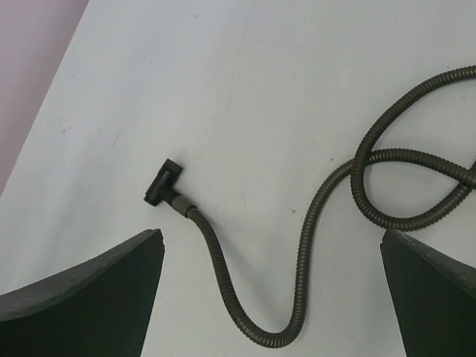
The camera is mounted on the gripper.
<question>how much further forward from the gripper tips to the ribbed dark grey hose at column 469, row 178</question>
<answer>0.147m</answer>
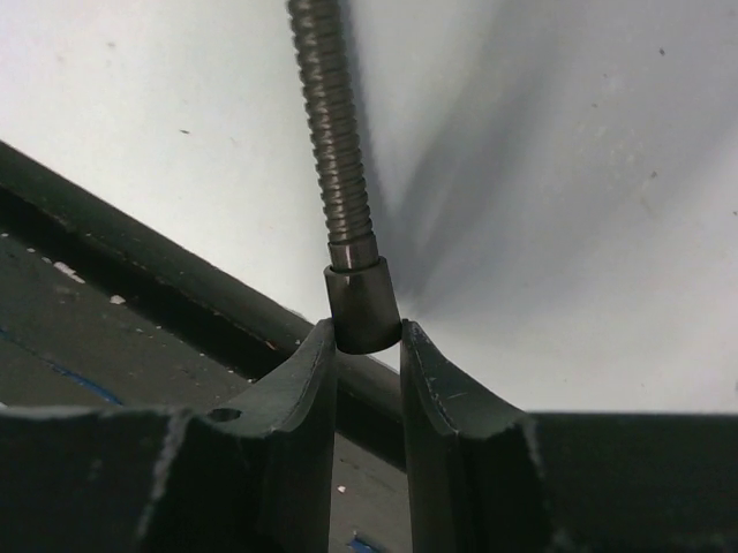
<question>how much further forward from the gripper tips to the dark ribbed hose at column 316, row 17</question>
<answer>0.043m</answer>
